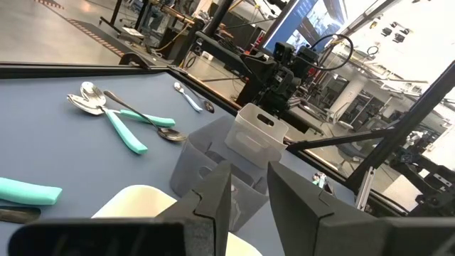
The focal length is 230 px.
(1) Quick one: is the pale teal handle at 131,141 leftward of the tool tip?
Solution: yes
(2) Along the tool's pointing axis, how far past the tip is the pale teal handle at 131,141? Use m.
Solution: 0.233 m
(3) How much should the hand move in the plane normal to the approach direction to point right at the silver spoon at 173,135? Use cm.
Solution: left: 12.3 cm; down: 10.9 cm
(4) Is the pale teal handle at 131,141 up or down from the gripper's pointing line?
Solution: down
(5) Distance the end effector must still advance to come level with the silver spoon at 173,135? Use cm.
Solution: 32.7 cm
